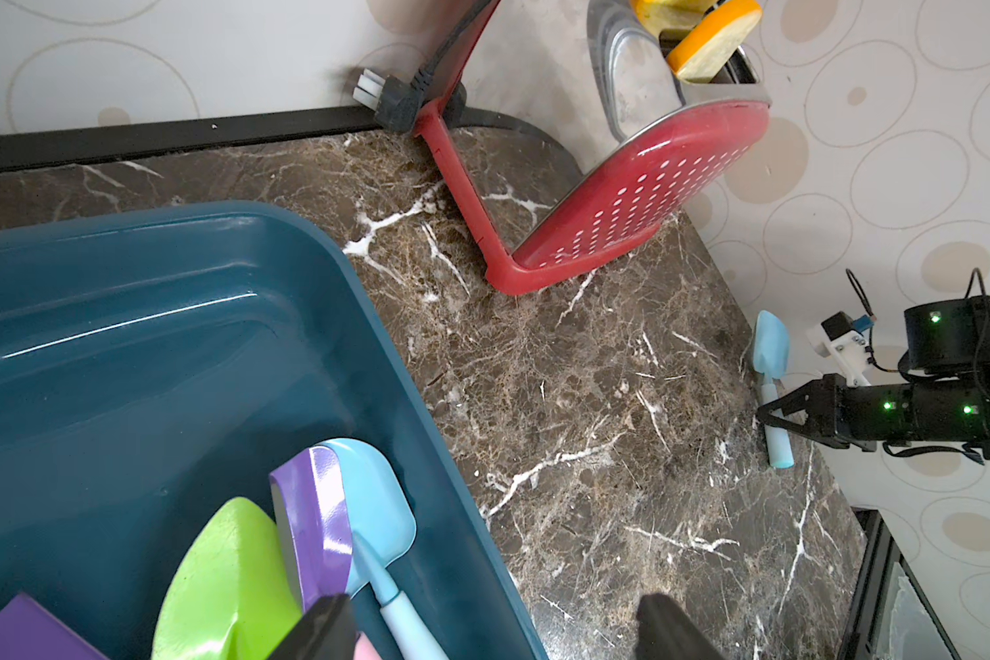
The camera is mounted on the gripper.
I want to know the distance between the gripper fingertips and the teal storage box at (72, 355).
27.1 cm away.
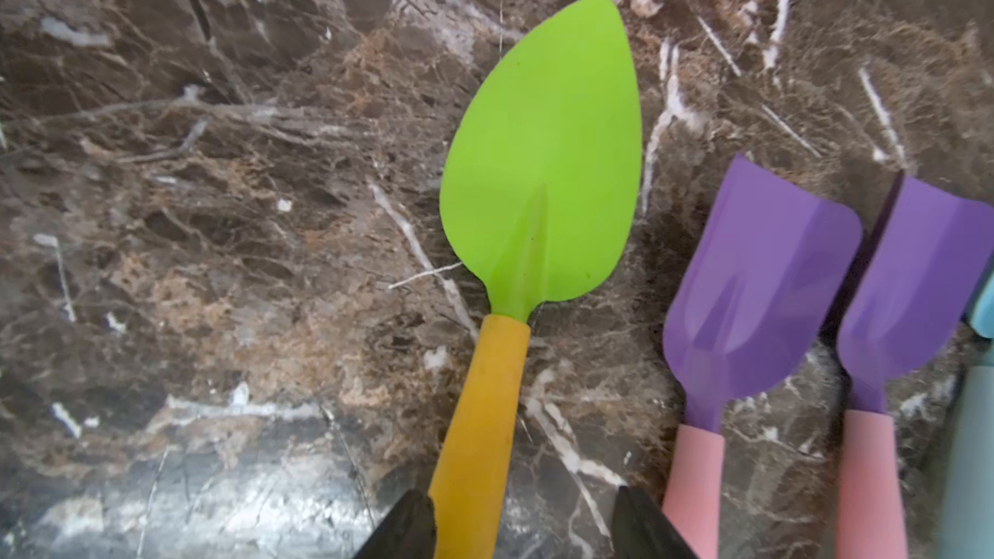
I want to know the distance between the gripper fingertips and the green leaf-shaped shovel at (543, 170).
10.3 cm away.
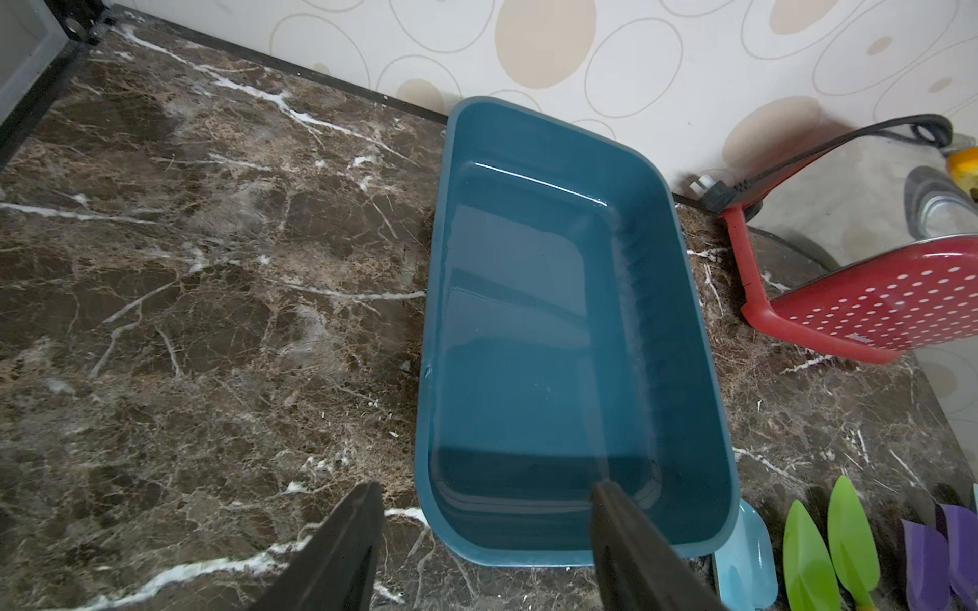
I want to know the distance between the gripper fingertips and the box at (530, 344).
23.0 cm away.
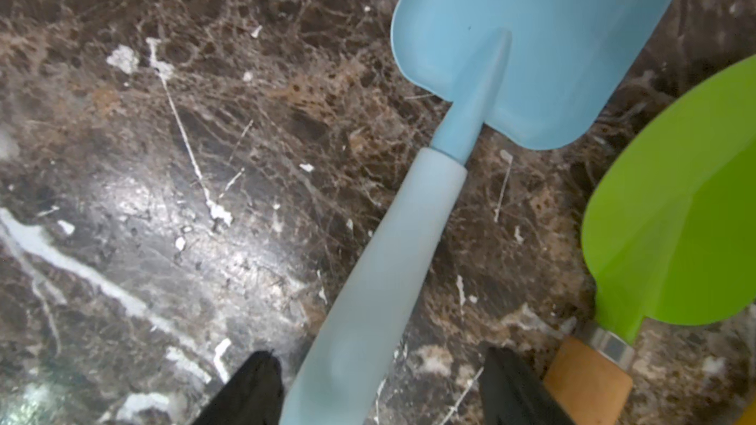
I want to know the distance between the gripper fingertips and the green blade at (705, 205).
12.4 cm away.
